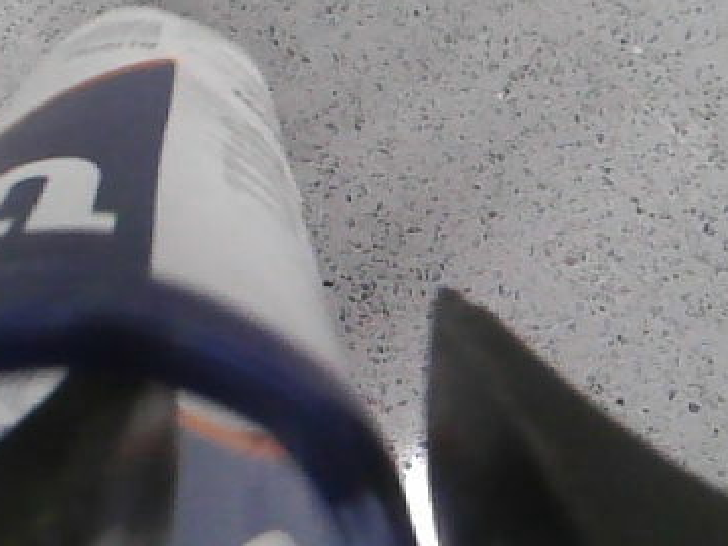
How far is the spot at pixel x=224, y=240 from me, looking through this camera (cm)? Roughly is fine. It's roughly 12 centimetres from the lens.
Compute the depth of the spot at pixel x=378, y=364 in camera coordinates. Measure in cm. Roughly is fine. The camera is 31 centimetres from the spot at pixel x=378, y=364.
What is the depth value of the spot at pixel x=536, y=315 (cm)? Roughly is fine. About 32 centimetres from the camera.
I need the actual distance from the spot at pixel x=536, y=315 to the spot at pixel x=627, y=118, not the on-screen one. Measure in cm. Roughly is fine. Approximately 7 centimetres.
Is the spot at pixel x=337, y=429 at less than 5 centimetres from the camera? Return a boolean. false
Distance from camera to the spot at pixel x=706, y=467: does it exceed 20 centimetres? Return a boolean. true
